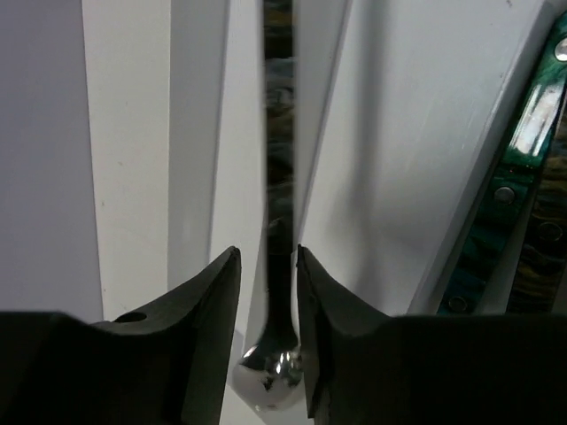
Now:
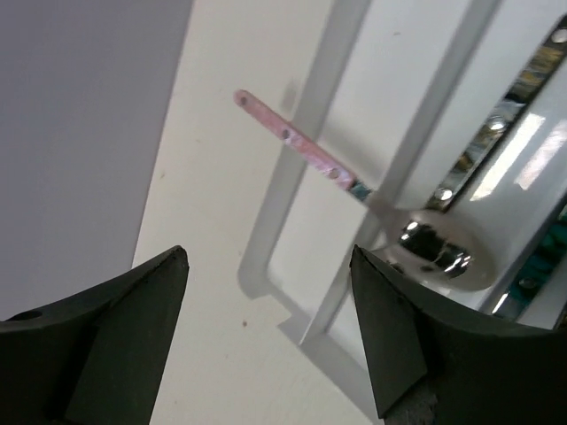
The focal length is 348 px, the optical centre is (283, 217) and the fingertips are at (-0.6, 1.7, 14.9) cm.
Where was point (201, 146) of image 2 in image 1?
[124, 170]
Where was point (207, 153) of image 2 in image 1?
[132, 177]
